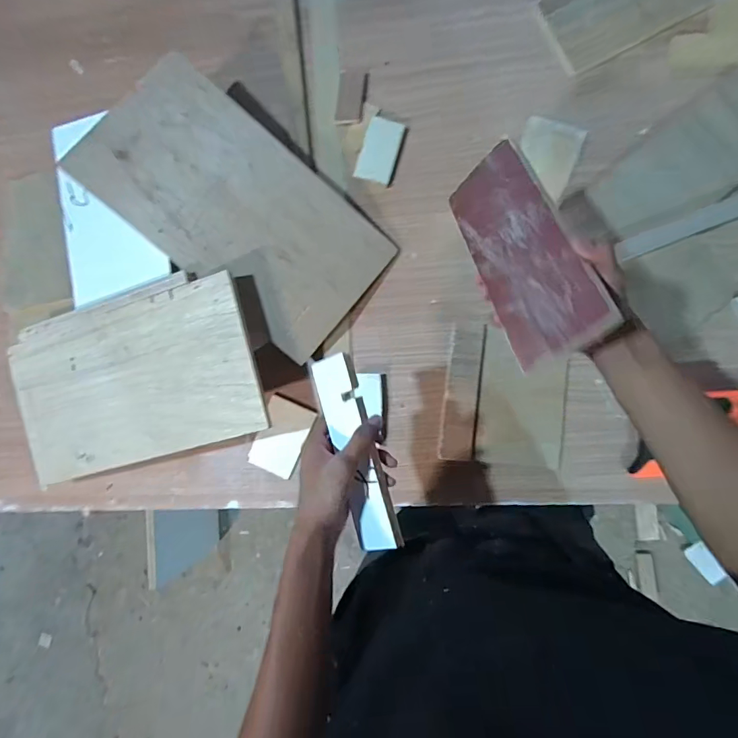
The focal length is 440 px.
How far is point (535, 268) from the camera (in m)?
0.431
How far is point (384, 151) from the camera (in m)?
0.683
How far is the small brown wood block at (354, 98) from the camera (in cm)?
69.9
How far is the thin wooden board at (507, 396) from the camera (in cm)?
64.7
